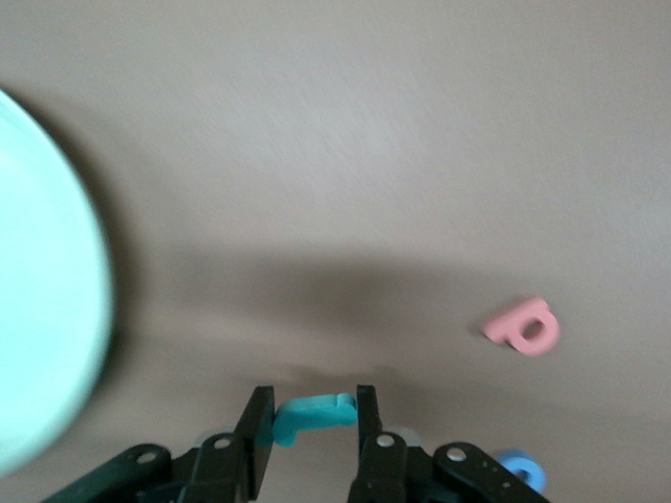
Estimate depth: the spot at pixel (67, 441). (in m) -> about 0.208m
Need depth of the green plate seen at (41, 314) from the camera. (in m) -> about 0.192m
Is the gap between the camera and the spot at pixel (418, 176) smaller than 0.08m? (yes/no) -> no
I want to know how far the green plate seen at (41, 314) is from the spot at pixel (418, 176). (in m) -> about 0.191m
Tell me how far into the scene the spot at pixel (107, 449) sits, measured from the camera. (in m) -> about 0.209m
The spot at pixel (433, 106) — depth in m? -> about 0.188m
